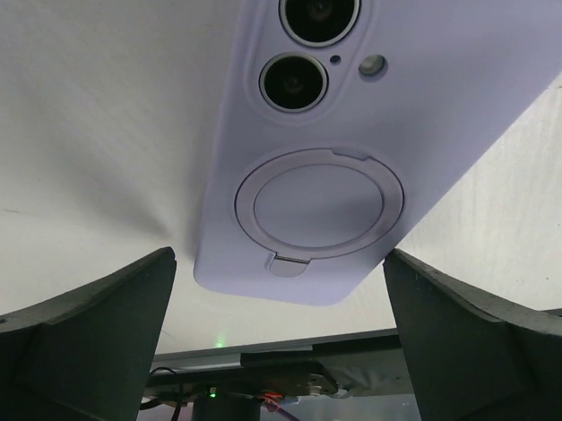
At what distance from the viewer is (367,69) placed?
82mm

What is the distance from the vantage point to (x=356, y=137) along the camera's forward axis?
0.10 metres

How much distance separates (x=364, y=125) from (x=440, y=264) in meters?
0.10

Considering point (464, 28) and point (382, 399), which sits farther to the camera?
point (382, 399)

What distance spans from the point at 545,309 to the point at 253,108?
0.21 metres

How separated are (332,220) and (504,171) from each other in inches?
2.34

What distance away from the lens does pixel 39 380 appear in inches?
2.64

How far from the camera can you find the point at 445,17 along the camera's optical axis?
71mm

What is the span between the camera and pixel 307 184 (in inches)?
4.28

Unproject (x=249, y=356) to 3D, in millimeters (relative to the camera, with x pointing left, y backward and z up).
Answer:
(25, -278, -116)

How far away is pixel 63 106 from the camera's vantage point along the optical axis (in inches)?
3.92

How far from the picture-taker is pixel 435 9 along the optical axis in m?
0.07

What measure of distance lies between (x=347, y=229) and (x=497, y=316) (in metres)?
0.06

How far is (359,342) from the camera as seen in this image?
25.6cm

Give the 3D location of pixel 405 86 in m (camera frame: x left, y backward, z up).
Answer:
(-0.029, -0.082, 0.029)

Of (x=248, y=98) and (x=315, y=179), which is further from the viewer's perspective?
(x=315, y=179)

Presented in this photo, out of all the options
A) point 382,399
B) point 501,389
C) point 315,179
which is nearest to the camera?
point 501,389
